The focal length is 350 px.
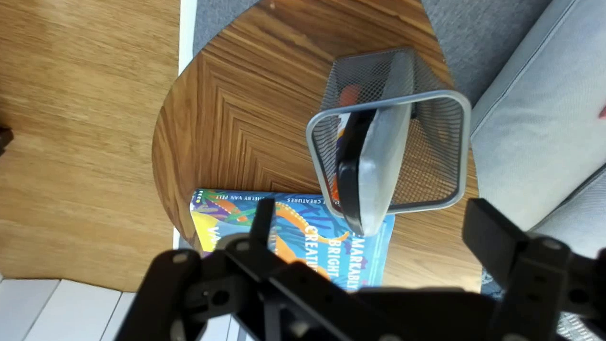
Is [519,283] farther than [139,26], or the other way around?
[139,26]

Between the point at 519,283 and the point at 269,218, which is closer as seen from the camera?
the point at 519,283

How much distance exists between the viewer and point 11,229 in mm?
1829

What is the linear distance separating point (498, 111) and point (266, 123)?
579mm

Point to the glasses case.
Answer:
(386, 157)

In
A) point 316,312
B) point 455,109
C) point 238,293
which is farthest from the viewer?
point 455,109

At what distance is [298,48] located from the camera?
293 mm

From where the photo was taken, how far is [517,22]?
70.4 cm

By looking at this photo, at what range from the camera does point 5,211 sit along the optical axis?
1738mm

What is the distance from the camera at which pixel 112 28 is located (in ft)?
3.790

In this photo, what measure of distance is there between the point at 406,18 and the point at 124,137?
1.417 metres

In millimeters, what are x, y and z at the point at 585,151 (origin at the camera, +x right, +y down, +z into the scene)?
(567, -39, 701)

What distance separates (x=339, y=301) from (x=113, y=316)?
2378 mm

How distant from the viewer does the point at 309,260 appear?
0.435 m

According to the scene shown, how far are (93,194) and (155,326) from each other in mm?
1830

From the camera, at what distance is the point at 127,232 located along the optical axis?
1.815 metres

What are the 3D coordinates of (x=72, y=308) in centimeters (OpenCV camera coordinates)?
(-131.8, 78.9, 201.3)

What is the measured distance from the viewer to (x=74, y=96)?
132.3 centimetres
